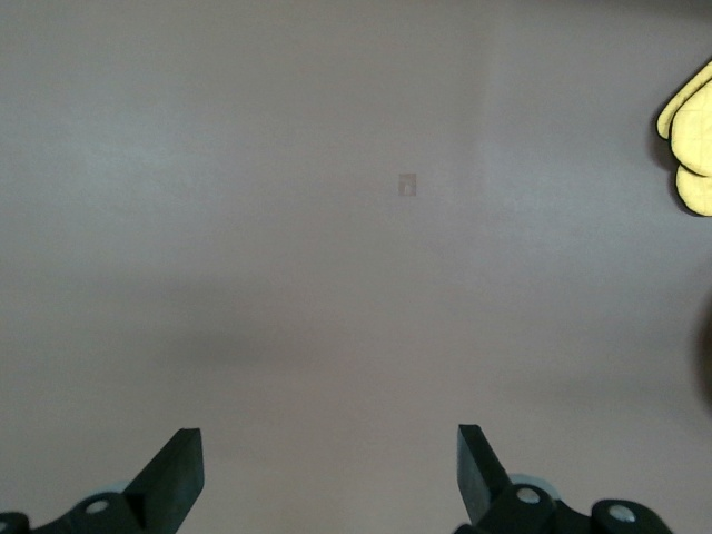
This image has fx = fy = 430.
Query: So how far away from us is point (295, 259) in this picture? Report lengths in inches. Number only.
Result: 23
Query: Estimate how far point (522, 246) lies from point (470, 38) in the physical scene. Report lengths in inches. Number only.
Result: 11
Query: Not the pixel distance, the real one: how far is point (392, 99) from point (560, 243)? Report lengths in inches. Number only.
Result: 12
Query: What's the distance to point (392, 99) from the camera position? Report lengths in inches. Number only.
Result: 22
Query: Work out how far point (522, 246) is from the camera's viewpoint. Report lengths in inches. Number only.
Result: 23
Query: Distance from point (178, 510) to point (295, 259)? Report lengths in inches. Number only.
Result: 18
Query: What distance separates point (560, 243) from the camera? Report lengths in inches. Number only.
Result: 23
